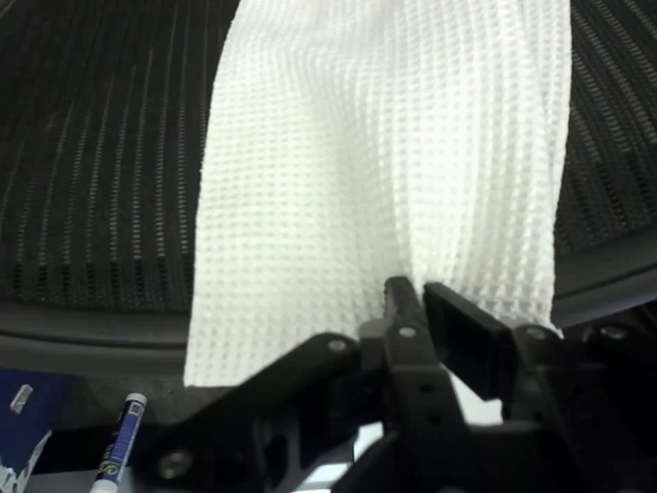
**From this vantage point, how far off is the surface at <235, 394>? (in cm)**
10.3 cm.

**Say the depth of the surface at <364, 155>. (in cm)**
18.1 cm.

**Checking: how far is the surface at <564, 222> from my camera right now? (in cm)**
17.8 cm.

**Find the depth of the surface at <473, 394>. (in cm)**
13.0 cm.

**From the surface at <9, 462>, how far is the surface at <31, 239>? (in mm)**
1190 mm.

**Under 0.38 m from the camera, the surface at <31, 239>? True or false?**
True.

